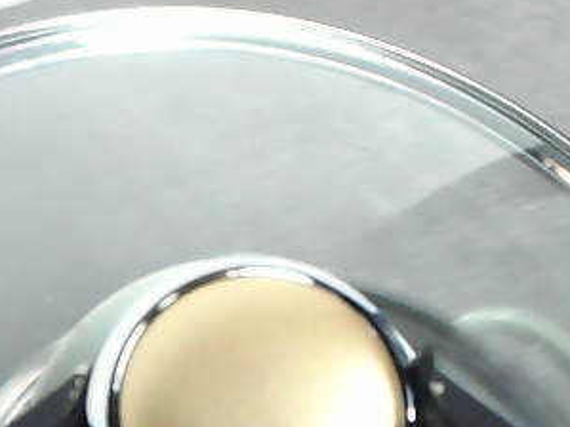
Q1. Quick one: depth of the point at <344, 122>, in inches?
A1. 22.3in.

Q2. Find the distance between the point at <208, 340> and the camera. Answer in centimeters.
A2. 11.0cm.

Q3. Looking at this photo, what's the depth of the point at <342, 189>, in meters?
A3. 0.559m.

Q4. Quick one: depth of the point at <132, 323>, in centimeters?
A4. 11.2cm.

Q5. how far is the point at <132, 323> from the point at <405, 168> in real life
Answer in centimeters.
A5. 44.5cm.

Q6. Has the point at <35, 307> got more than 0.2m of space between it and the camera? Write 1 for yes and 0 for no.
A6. 1

